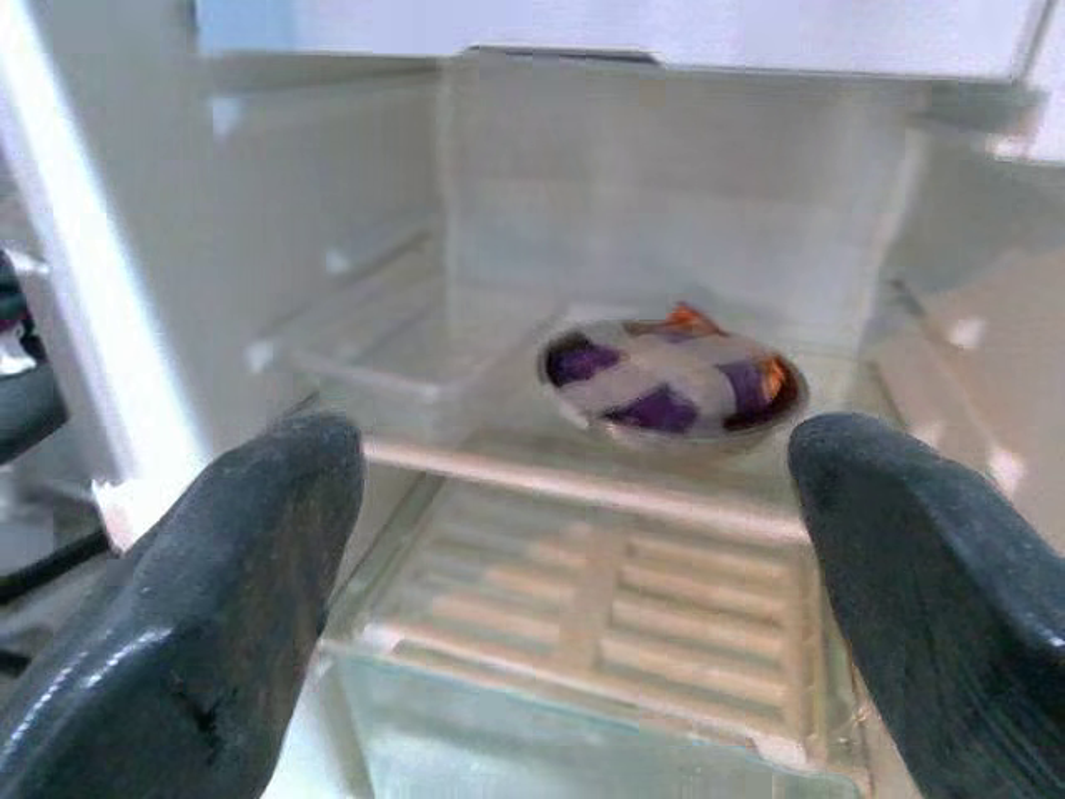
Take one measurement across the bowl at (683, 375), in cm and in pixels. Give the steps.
True size ~ 16.2 cm
Edges: (542, 380), (798, 372)
Apparent size = sqrt((798 - 542)**2 + (380 - 372)**2) = 256 px
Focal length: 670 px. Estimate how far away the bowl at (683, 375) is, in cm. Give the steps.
Depth = focal length * true size / apparent size = 670 * 16.2 / 256 = 42.4 cm
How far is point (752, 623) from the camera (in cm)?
47.7
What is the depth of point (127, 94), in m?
0.270
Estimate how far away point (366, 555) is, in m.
0.533
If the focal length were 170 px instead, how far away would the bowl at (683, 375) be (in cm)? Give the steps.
Depth = focal length * true size / apparent size = 170 * 16.2 / 256 = 10.8 cm
